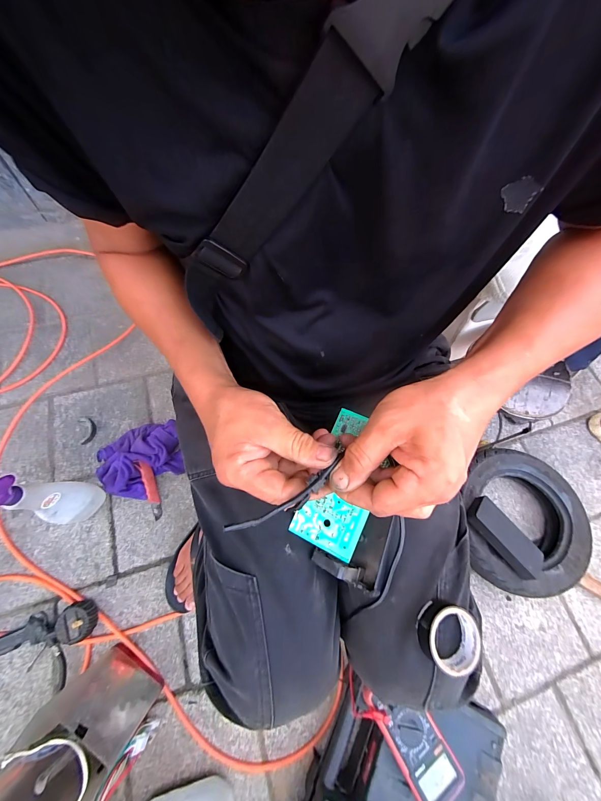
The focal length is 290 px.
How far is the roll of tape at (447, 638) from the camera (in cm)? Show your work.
Opposite edges: (449, 604), (449, 677)
Physical size parallel to the image plane ≈ 6.3 cm
Apparent size = 677 - 604 = 73 px
Depth = focal length * physical size / apparent size = 290 * 6.3 / 73 = 25.0 cm
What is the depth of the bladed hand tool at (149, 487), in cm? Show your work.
Opposite edges: (139, 460), (158, 520)
Physical size parallel to the image plane ≈ 15.7 cm
Apparent size = sqrt((158 - 139)^2 + (520 - 460)^2) = 63 px
Depth = focal length * physical size / apparent size = 290 * 15.7 / 63 = 72.3 cm
